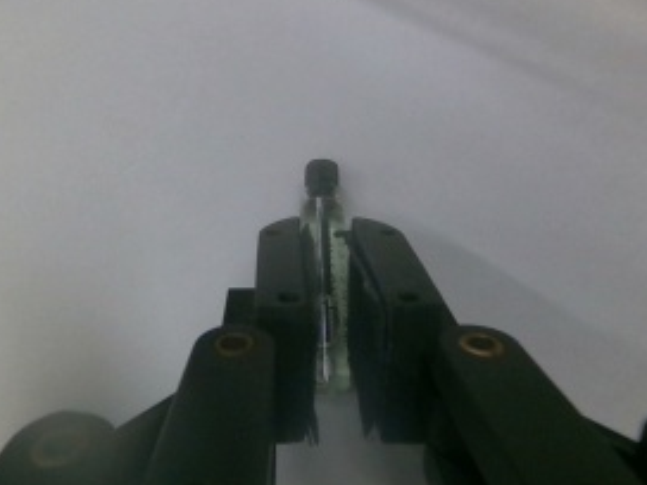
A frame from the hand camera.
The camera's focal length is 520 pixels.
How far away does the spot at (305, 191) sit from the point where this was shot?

About 126 millimeters

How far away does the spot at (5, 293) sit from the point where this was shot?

About 129 millimeters

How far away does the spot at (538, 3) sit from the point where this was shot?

About 145 millimeters

